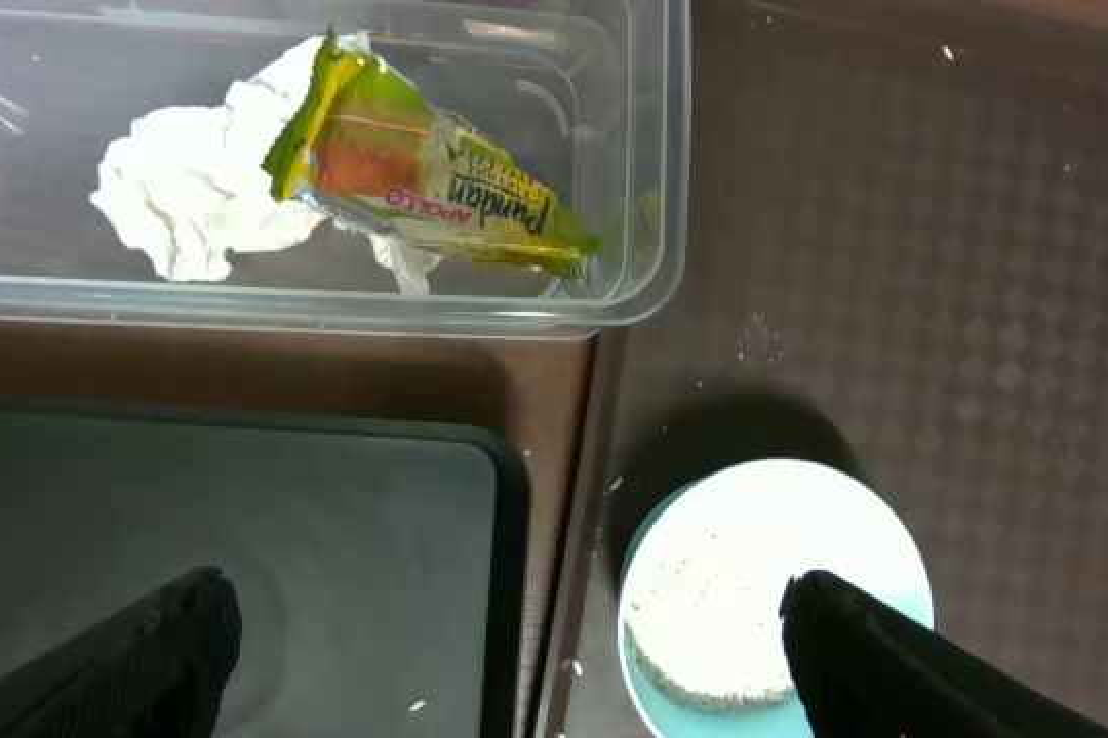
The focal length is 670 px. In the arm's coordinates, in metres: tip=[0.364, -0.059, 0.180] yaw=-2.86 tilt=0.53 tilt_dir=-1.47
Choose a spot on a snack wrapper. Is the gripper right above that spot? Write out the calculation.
Snack wrapper: at (378, 156)
Going straight down, the gripper lands at: (459, 477)
Gap right in the picture ≈ -0.031 m
Gap up in the picture ≈ 0.113 m
Picture right, in the arm's axes = (cos(yaw), sin(yaw)) = (cos(-2.86), sin(-2.86)) = (-0.961, -0.278)
Picture up, in the arm's axes = (-sin(yaw), cos(yaw)) = (0.278, -0.961)
Move = gap right × picture right + gap up × picture up = -0.031 × (-0.961, -0.278) + 0.113 × (0.278, -0.961) = (0.061, -0.100) m
Goal = tip + move = (0.364, -0.059) + (0.061, -0.100) = (0.425, -0.159) m
Length of the move = √(0.061² + (-0.100)²) = 0.117 m
Lined up (within 0.02 m)? 0.117 ≥ 0.02, so no
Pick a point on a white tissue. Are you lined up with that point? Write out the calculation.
White tissue: at (187, 206)
Going straight down, the gripper lands at: (459, 477)
Gap right in the picture ≈ -0.102 m
Gap up in the picture ≈ 0.102 m
Picture right, in the arm's axes = (cos(yaw), sin(yaw)) = (cos(-2.86), sin(-2.86)) = (-0.961, -0.278)
Picture up, in the arm's axes = (-sin(yaw), cos(yaw)) = (0.278, -0.961)
Move = gap right × picture right + gap up × picture up = -0.102 × (-0.961, -0.278) + 0.102 × (0.278, -0.961) = (0.126, -0.070) m
Goal = tip + move = (0.364, -0.059) + (0.126, -0.070) = (0.490, -0.129) m
Length of the move = √(0.126² + (-0.070)²) = 0.144 m
Lined up (within 0.02 m)? 0.144 ≥ 0.02, so no
